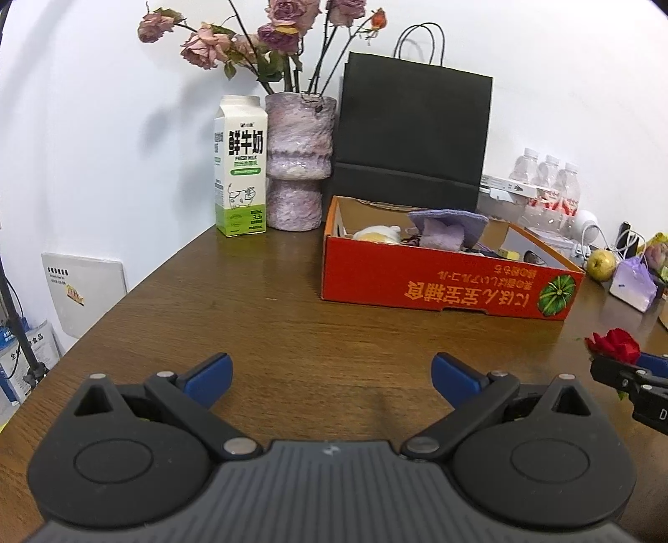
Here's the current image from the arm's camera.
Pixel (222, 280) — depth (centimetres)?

About 35.3 centimetres.

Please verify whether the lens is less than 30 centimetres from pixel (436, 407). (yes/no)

Yes.

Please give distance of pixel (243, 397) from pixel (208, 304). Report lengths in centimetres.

About 13.5 centimetres.

